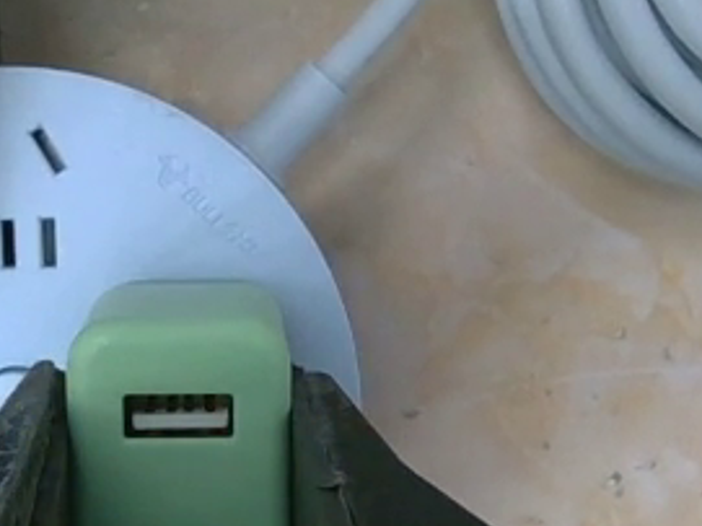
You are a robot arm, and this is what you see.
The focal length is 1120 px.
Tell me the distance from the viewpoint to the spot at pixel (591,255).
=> 8.9 in
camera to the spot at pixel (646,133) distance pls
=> 7.9 in
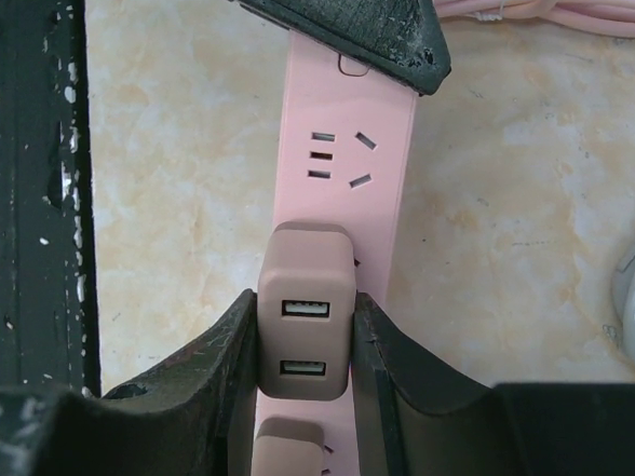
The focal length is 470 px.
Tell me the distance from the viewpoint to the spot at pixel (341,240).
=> 5.7 in
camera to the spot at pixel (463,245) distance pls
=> 9.4 in
